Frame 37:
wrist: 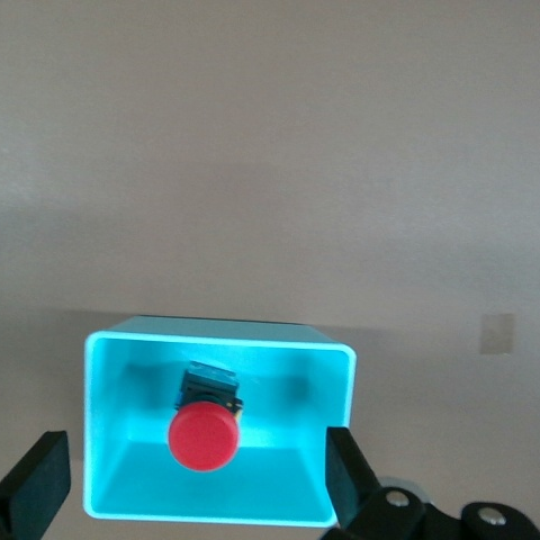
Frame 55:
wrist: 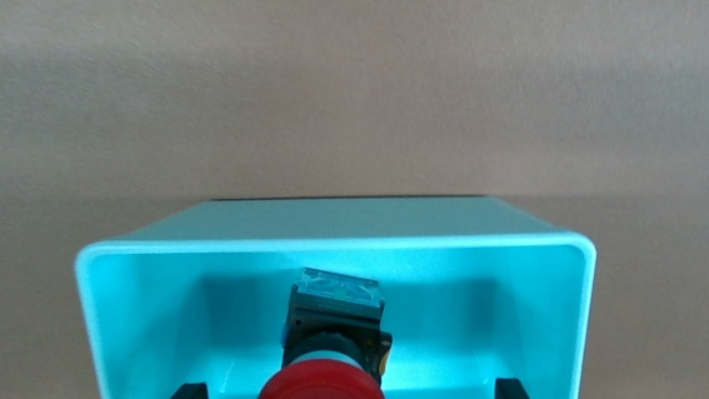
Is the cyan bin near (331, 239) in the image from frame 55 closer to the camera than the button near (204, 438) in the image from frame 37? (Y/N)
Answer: Y
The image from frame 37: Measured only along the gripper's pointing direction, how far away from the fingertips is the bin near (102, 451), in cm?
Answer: about 9.0 centimetres
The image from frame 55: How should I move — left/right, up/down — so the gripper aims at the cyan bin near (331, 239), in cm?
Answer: 0.4 centimetres left; 5.7 centimetres up
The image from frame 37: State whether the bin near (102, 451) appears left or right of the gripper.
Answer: left
